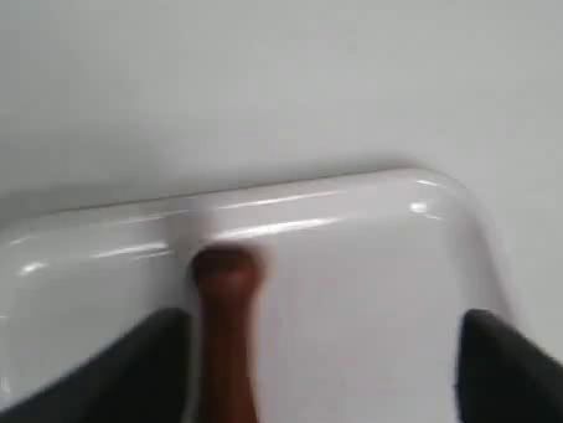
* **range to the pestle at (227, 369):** 20.8 cm.
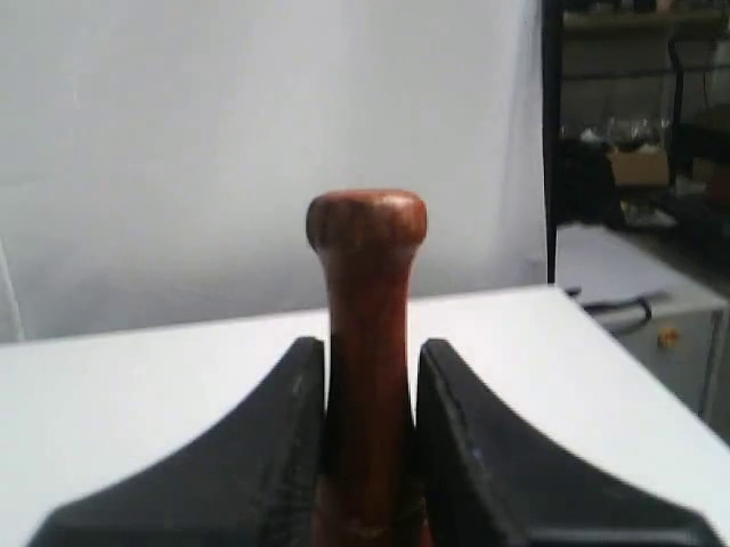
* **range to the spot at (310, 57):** 58.7 cm.
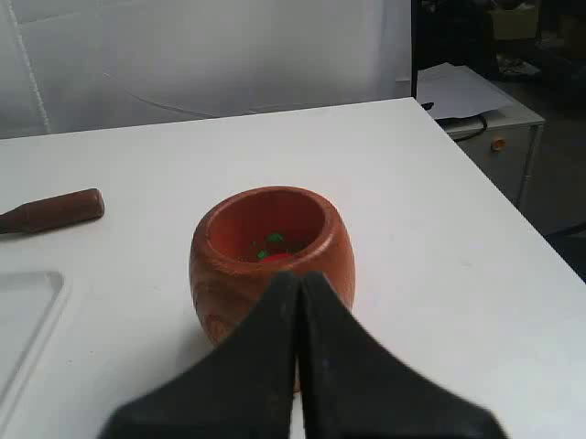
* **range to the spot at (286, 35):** 72.0 cm.
